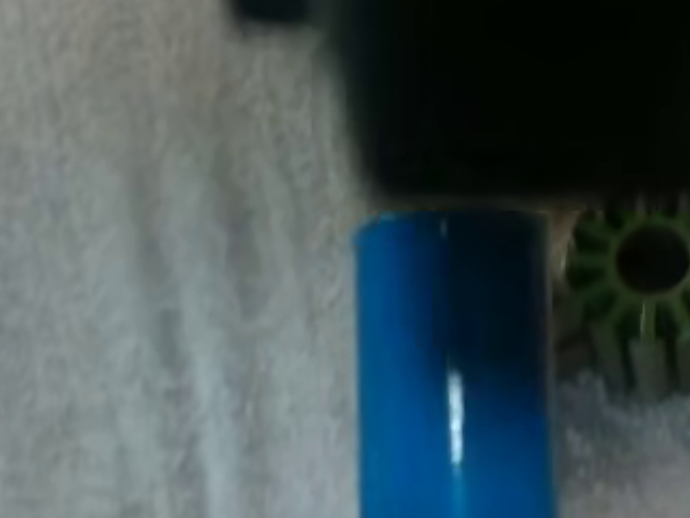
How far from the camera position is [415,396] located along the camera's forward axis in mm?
95

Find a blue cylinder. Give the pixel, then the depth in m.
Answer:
(456, 445), 0.092 m

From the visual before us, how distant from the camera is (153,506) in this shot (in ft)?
1.111

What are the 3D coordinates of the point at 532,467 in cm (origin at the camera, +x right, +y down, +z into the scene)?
(1.3, 1.5, 9.3)

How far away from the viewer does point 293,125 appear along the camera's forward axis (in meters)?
0.374

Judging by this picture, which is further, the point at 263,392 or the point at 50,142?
the point at 50,142

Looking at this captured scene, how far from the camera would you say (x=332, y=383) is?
1.113ft

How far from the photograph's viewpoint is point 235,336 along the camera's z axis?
35.2 centimetres

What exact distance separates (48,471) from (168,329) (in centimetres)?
4.9

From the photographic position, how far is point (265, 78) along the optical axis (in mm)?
383

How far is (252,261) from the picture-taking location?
36.1 centimetres

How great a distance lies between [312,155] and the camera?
369 mm

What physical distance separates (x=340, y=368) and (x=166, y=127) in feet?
0.311

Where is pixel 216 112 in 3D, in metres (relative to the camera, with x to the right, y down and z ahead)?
(-0.037, -0.042, 0.383)

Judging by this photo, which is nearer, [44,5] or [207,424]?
[207,424]

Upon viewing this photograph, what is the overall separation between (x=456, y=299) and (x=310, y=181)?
27.2 cm

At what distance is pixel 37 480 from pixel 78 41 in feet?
0.448

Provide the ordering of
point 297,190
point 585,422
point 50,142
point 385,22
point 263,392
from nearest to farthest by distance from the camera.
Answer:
point 385,22
point 585,422
point 263,392
point 297,190
point 50,142
